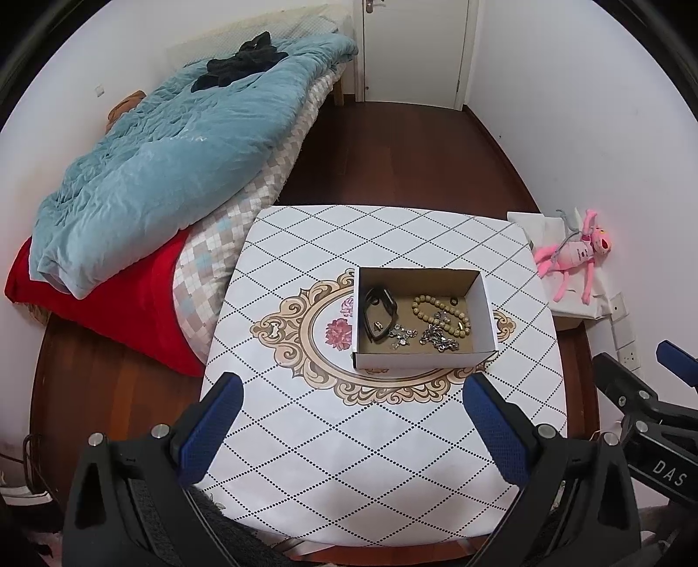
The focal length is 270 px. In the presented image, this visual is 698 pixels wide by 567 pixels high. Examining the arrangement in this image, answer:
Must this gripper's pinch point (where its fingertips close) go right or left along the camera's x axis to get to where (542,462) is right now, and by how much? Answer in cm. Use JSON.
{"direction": "right", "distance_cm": 5.4}

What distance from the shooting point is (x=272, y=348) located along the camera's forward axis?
36.9 cm

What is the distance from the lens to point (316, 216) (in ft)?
1.635

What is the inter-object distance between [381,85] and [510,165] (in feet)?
4.111

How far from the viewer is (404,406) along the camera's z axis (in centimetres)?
32.6

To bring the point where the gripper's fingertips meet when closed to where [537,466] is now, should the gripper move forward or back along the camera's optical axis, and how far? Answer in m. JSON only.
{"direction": "back", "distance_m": 0.081}

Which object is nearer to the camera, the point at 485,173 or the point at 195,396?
the point at 195,396

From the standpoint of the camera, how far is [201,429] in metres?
0.070

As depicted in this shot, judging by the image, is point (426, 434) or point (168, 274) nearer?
point (426, 434)

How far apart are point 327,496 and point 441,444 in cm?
16.1

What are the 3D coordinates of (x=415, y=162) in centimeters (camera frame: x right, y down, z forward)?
(35.7, -74.0, 132.4)

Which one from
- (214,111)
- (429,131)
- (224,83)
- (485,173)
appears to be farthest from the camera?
(429,131)

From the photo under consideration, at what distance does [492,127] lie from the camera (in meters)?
1.379

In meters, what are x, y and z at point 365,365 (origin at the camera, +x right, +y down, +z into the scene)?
(0.018, 0.088, 0.334)

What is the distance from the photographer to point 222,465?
0.925ft

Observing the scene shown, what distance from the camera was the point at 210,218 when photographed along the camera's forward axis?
0.465m

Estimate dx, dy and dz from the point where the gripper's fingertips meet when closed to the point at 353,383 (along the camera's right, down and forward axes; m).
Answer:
(0.004, 0.080, 0.214)

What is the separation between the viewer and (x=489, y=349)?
0.303 m

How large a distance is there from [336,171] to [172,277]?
43.51 inches

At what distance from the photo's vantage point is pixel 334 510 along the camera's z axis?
0.257 metres

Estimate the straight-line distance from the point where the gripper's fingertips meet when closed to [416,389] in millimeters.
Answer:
241

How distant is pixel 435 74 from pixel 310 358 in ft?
7.590

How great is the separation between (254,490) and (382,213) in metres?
0.508

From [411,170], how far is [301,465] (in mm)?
1381

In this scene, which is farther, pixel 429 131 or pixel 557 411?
pixel 429 131

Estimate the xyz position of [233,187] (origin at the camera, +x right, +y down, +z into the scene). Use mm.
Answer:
(-242, -223, 480)

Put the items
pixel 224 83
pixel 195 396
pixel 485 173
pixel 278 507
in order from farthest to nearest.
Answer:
pixel 485 173 > pixel 224 83 > pixel 195 396 > pixel 278 507
